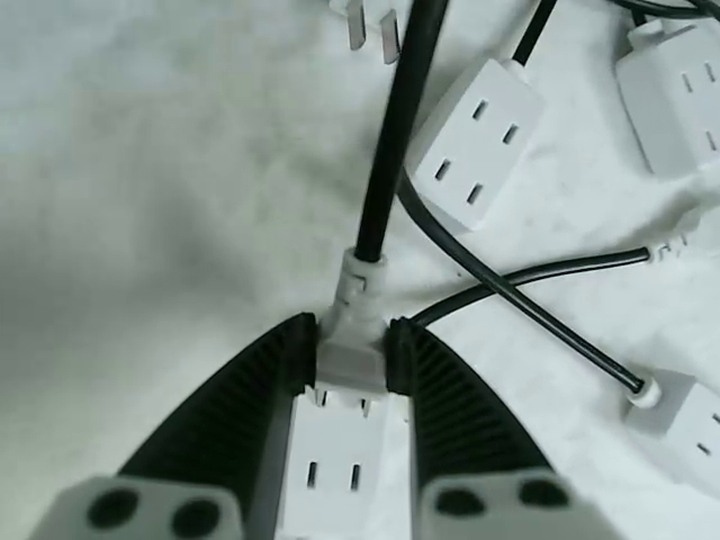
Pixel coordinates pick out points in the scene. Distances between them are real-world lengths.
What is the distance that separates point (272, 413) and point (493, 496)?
0.142ft

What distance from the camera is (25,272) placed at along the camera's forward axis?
0.409 ft

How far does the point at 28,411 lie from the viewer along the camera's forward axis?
12.6 cm

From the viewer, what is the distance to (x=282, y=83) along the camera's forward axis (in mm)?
139

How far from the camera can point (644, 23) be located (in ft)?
0.529

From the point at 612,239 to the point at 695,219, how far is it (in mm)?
31

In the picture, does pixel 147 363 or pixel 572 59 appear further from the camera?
pixel 572 59

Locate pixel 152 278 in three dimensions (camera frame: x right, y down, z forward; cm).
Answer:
(-5.2, 0.4, 13.2)

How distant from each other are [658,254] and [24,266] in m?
0.186

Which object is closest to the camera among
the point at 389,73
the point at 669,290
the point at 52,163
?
the point at 52,163

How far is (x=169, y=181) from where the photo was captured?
13.2 cm

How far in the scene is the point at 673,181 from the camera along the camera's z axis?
6.81 inches

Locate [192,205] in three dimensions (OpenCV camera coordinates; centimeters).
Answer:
(-4.2, -1.5, 13.4)

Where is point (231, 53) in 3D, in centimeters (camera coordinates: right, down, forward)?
(-3.2, -5.5, 13.5)

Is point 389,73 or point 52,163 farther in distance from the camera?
point 389,73

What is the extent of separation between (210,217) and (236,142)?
0.070ft

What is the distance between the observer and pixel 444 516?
0.073 metres

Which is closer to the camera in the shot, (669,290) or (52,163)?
(52,163)

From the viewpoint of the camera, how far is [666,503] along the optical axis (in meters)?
0.179

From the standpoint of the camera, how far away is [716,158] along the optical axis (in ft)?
0.534

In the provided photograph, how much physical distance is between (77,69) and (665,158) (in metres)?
0.174

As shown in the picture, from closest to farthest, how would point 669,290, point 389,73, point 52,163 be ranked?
point 52,163 < point 389,73 < point 669,290
